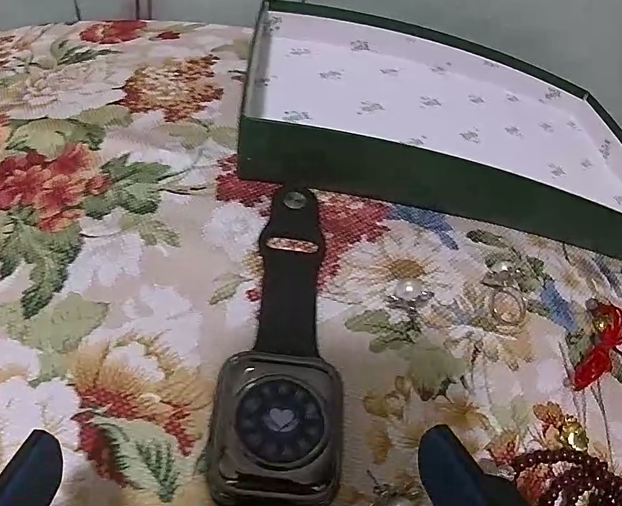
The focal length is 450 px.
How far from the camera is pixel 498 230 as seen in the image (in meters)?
0.230

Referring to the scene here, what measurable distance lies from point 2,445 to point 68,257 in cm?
8.2

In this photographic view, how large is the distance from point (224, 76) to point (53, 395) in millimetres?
238

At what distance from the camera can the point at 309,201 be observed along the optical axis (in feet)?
0.665

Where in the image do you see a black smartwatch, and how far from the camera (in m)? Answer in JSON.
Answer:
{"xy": [276, 419], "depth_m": 0.119}

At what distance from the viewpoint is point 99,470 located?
0.372ft

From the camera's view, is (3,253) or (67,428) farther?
(3,253)

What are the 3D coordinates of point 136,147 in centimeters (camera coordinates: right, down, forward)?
(-8.9, -5.8, 21.6)

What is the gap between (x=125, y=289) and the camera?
0.159 metres

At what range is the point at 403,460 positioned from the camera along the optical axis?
13.7 cm

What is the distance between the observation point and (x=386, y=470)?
0.134 m

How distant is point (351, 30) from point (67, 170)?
26.2 centimetres

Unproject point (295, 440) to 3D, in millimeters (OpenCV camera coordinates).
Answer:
(-3, 52, 116)

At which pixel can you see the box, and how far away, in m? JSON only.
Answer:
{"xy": [452, 174], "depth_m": 0.207}

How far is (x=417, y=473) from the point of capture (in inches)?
5.33

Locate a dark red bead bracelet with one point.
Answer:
[582, 484]

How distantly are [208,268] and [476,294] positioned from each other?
0.121 metres

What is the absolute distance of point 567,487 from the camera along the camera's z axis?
138 mm

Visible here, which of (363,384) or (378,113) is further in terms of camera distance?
(378,113)

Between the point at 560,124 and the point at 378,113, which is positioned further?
the point at 560,124
